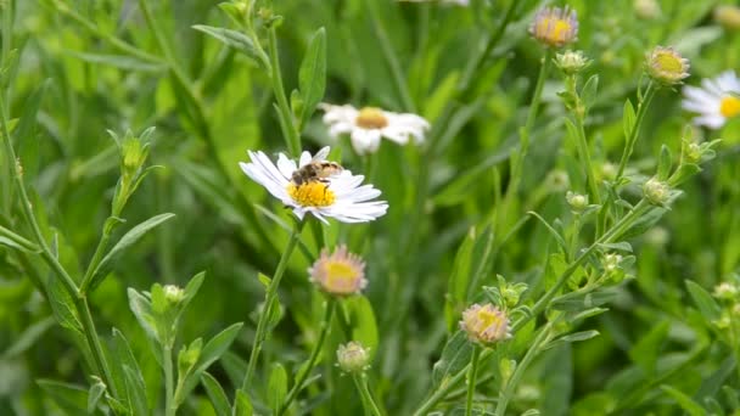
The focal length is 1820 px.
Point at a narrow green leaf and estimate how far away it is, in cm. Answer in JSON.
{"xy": [313, 76], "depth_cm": 39.3}
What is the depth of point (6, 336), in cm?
52.1
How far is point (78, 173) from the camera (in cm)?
51.1
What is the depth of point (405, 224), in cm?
50.9
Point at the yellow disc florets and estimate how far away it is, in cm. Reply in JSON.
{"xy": [312, 194], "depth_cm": 37.4}
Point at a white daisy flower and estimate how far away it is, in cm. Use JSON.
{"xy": [315, 187], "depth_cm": 37.3}
